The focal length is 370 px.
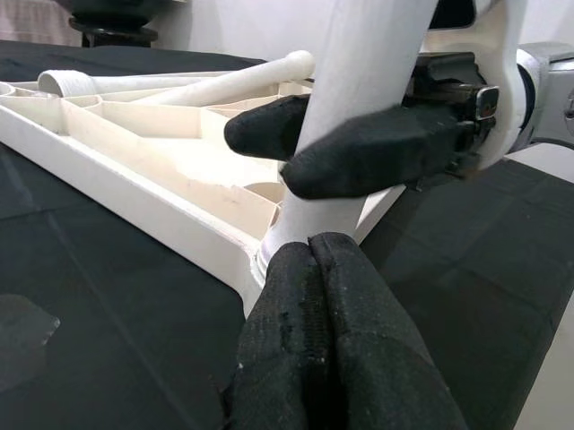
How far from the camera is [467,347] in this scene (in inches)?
8.68

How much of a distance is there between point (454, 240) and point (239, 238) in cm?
22.6

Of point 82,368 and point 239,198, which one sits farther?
point 239,198

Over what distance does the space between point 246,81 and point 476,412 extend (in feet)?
1.400

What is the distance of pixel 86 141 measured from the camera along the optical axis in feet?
1.015

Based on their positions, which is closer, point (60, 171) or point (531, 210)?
point (60, 171)

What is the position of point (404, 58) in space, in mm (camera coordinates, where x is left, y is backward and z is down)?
(-39, -124, -52)

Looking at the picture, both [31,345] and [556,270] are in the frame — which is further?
[556,270]

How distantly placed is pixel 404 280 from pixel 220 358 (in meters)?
0.149

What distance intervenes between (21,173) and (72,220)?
80 mm

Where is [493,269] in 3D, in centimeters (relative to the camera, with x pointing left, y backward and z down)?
(-16.8, -30.3, 4.7)

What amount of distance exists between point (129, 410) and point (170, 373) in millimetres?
23

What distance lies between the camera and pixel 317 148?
121 millimetres

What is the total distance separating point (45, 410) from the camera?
0.450 feet

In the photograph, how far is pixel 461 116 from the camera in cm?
15.1

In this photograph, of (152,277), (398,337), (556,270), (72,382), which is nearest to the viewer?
(398,337)

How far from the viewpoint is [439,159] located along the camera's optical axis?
0.469 ft

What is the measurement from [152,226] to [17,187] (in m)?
0.115

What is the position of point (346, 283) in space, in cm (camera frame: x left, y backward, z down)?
(-1.1, -7.0, 1.3)

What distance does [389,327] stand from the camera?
60 millimetres

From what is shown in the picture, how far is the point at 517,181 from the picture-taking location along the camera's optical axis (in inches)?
20.81

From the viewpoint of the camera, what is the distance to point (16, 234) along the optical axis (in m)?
0.220

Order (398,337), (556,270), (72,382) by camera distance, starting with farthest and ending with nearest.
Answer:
(556,270)
(72,382)
(398,337)
